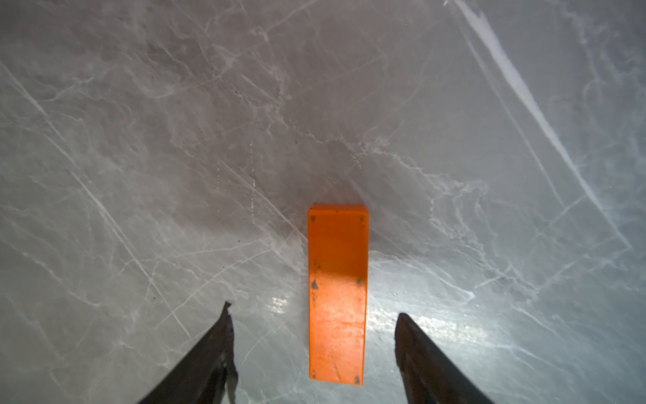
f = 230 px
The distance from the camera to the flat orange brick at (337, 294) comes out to 10.9 centimeters.
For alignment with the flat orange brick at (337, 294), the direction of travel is right.
